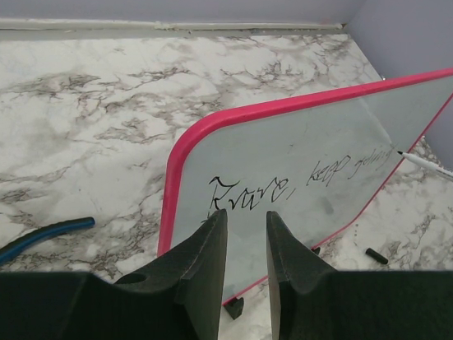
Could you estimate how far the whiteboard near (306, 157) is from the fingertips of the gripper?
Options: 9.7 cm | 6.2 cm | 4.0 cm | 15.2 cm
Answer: 9.7 cm
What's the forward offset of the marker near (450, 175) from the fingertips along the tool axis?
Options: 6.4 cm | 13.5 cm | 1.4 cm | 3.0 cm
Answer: 13.5 cm
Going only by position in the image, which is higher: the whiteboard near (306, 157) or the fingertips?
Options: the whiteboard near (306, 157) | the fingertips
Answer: the whiteboard near (306, 157)
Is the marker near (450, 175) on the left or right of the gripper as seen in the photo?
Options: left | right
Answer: right
